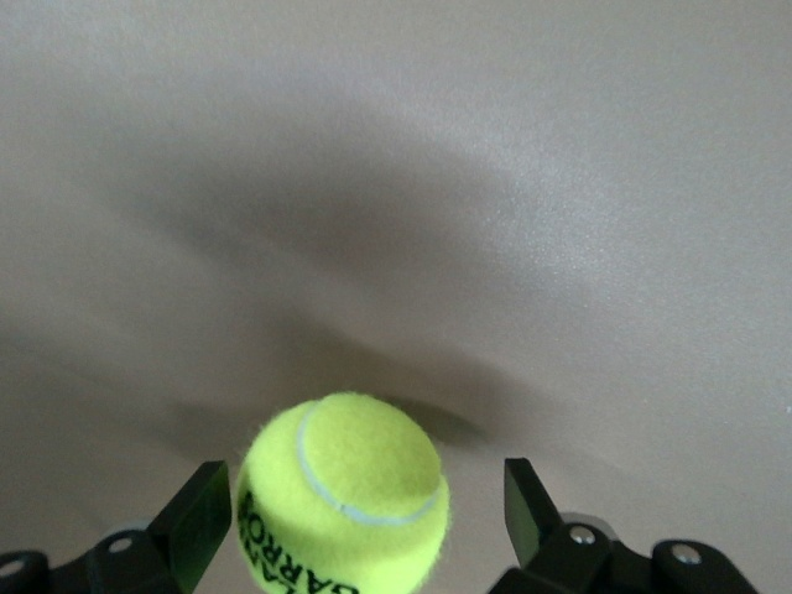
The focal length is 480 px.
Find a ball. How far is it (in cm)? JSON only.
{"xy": [342, 485], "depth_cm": 12.0}
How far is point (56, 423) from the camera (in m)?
0.18
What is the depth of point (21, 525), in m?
0.20
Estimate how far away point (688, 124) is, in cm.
14.9
